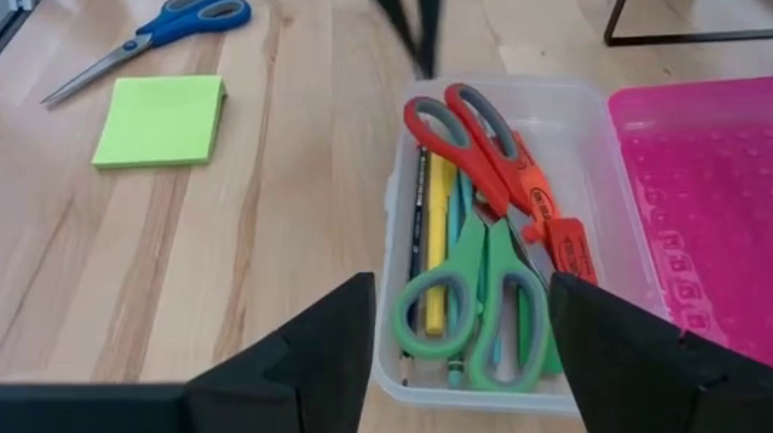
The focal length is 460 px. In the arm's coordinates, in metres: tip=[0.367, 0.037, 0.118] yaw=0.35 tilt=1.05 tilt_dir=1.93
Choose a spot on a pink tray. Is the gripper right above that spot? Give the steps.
Pink tray: at (746, 150)
Where the gripper would land: (444, 431)
Offset right in the picture ≈ 0.215 m
Offset up in the picture ≈ 0.177 m
Picture right, in the arm's axes = (cos(yaw), sin(yaw)) = (cos(0.35), sin(0.35)) = (0.939, 0.343)
Picture up, in the arm's axes = (-sin(yaw), cos(yaw)) = (-0.343, 0.939)
Move = offset right × picture right + offset up × picture up = 0.215 × (0.939, 0.343) + 0.177 × (-0.343, 0.939) = (0.141, 0.240) m
Goal = tip + move = (0.367, 0.037) + (0.141, 0.240) = (0.508, 0.277) m
Length of the move = √(0.141² + 0.240²) = 0.278 m
Lined up (within 0.02 m)? 0.278 ≥ 0.02, so no
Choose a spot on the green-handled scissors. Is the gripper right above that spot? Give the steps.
Green-handled scissors: at (482, 234)
Where the gripper would land: (444, 431)
Offset right in the picture ≈ 0.025 m
Offset up in the picture ≈ 0.096 m
Picture right, in the arm's axes = (cos(yaw), sin(yaw)) = (cos(0.35), sin(0.35)) = (0.939, 0.343)
Picture up, in the arm's axes = (-sin(yaw), cos(yaw)) = (-0.343, 0.939)
Move = offset right × picture right + offset up × picture up = 0.025 × (0.939, 0.343) + 0.096 × (-0.343, 0.939) = (-0.009, 0.099) m
Goal = tip + move = (0.367, 0.037) + (-0.009, 0.099) = (0.358, 0.136) m
Length of the move = √((-0.009)² + 0.099²) = 0.099 m
Lined up (within 0.02 m)? 0.099 ≥ 0.02, so no
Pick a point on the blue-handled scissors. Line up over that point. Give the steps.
Blue-handled scissors: at (207, 9)
Where the gripper would land: (444, 431)
Offset right in the picture ≈ -0.203 m
Offset up in the picture ≈ 0.347 m
Picture right, in the arm's axes = (cos(yaw), sin(yaw)) = (cos(0.35), sin(0.35)) = (0.939, 0.343)
Picture up, in the arm's axes = (-sin(yaw), cos(yaw)) = (-0.343, 0.939)
Move = offset right × picture right + offset up × picture up = -0.203 × (0.939, 0.343) + 0.347 × (-0.343, 0.939) = (-0.310, 0.256) m
Goal = tip + move = (0.367, 0.037) + (-0.310, 0.256) = (0.057, 0.293) m
Length of the move = √((-0.310)² + 0.256²) = 0.402 m
Lined up already (within 0.02 m)? 0.402 ≥ 0.02, so no
